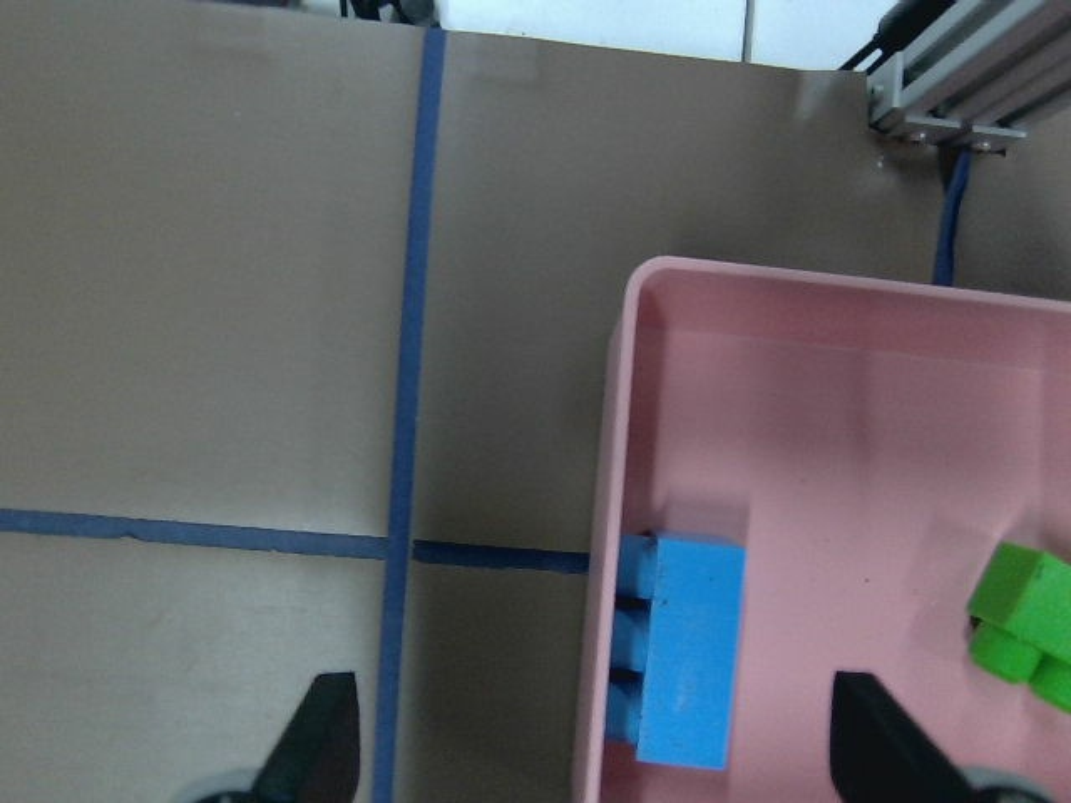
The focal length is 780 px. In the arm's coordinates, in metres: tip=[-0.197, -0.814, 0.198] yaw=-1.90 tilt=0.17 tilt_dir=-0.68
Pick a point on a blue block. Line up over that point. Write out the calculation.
Blue block: pixel (681, 701)
Where the gripper would land: (545, 549)
Gap right in the image ≈ 0.054 m
Gap up in the image ≈ -0.061 m
Image right, in the arm's axes = (cos(yaw), sin(yaw)) = (cos(-1.90), sin(-1.90)) = (-0.323, -0.946)
Image up, in the arm's axes = (-sin(yaw), cos(yaw)) = (0.946, -0.323)
Move = gap right × image right + gap up × image up = 0.054 × (-0.323, -0.946) + (-0.061) × (0.946, -0.323) = (-0.075, -0.031) m
Target = tip + move = (-0.197, -0.814) + (-0.075, -0.031) = (-0.272, -0.845) m
Length of the move = √((-0.075)² + (-0.031)²) = 0.081 m
Lined up before moving (within 0.02 m)? 0.081 ≥ 0.02, so no
